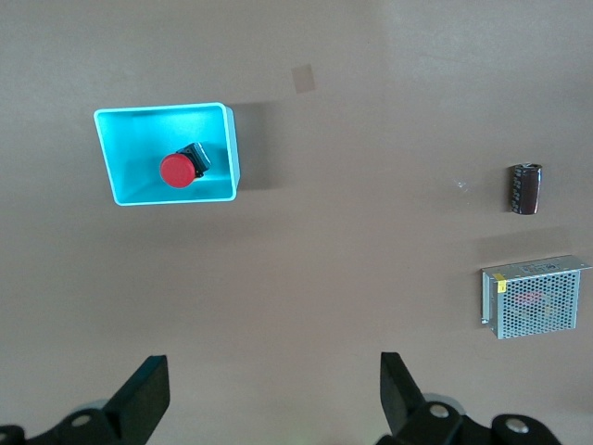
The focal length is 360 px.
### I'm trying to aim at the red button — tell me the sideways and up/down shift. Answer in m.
left by 0.122; up by 0.102

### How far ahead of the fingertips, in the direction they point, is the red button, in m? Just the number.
0.237

